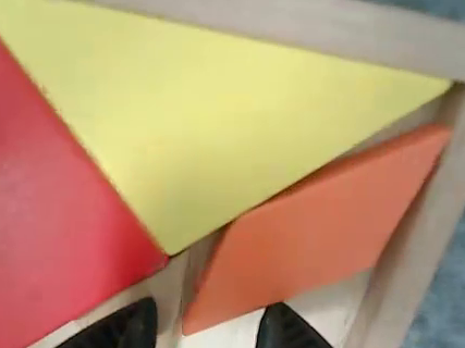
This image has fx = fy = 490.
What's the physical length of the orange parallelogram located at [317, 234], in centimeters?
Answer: 7.7 cm
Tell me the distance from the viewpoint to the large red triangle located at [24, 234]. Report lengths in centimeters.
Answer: 14.3 cm
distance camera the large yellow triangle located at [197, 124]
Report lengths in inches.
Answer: 4.9 in
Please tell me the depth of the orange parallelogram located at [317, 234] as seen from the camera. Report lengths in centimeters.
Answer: 13.2 cm
